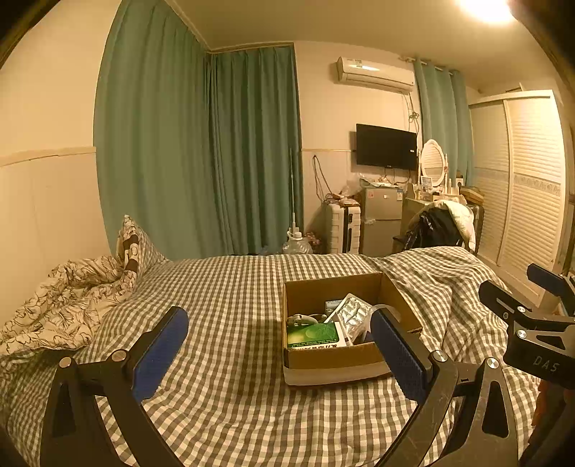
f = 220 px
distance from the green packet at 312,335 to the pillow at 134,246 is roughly 54 centimeters
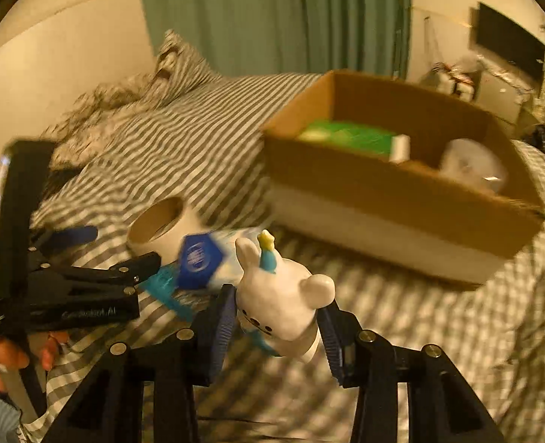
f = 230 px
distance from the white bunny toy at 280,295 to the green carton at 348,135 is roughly 14 centimeters
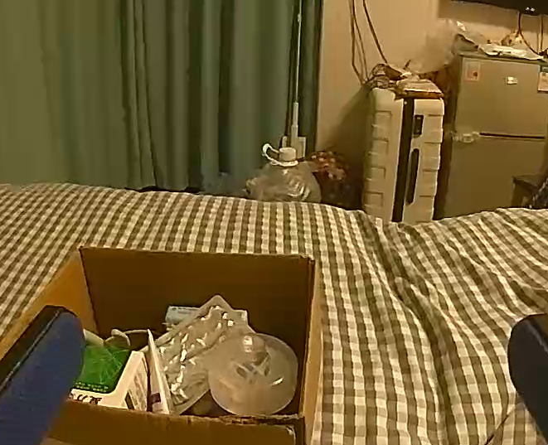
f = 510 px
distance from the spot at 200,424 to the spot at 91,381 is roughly 10 centimeters
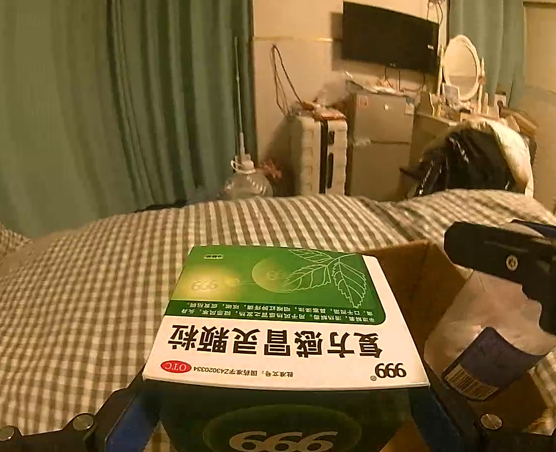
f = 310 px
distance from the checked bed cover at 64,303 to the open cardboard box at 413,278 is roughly 43 centimeters
